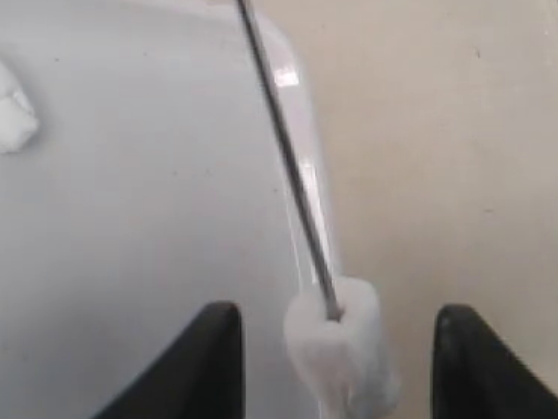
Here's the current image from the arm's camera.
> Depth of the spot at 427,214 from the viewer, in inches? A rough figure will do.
15 in
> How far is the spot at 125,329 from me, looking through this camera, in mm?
233 mm
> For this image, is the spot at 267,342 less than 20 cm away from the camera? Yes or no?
no
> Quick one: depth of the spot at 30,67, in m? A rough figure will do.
0.22 m
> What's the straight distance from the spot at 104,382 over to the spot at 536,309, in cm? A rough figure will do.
32 cm
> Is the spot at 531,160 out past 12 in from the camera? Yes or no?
yes
